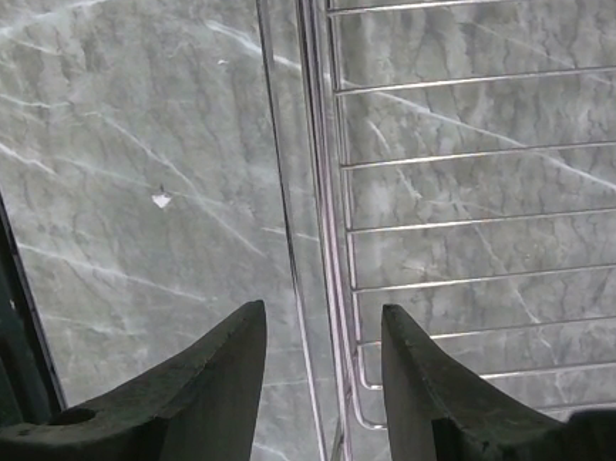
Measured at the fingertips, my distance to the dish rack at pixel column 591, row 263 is 19.3 cm.
